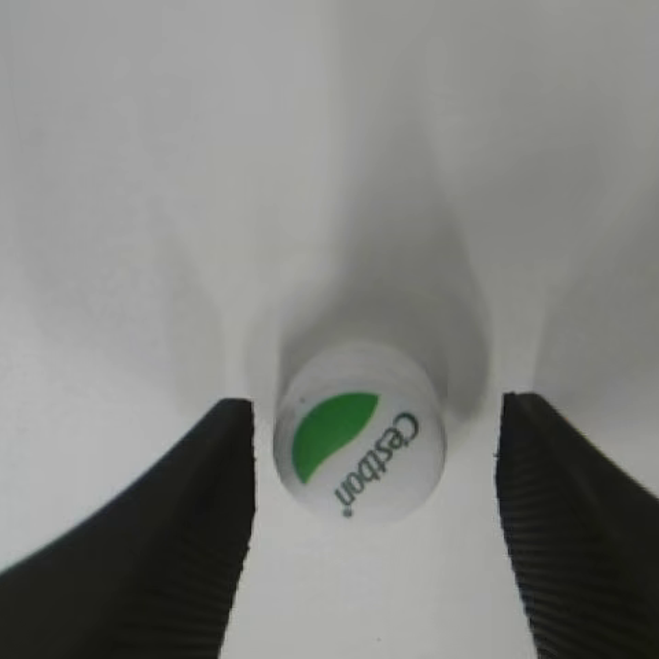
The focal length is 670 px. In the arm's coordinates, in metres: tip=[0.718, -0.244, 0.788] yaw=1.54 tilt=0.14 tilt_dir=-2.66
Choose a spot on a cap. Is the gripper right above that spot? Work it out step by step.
Cap: at (359, 451)
Going straight down, the gripper lands at: (378, 446)
Offset right in the picture ≈ -0.003 m
Offset up in the picture ≈ 0.002 m
Picture right, in the arm's axes = (cos(yaw), sin(yaw)) = (cos(1.54), sin(1.54)) = (0.031, 1.000)
Picture up, in the arm's axes = (-sin(yaw), cos(yaw)) = (-1.000, 0.031)
Move = offset right · picture right + offset up · picture up = -0.003 · (0.031, 1.000) + 0.002 · (-1.000, 0.031) = (-0.002, -0.003) m
New position = tip + move = (0.718, -0.244) + (-0.002, -0.003) = (0.716, -0.247) m
Distance to move = √((-0.002)² + (-0.003)²) = 0.004 m
Lined up (within 0.02 m)? 0.004 < 0.02, so yes
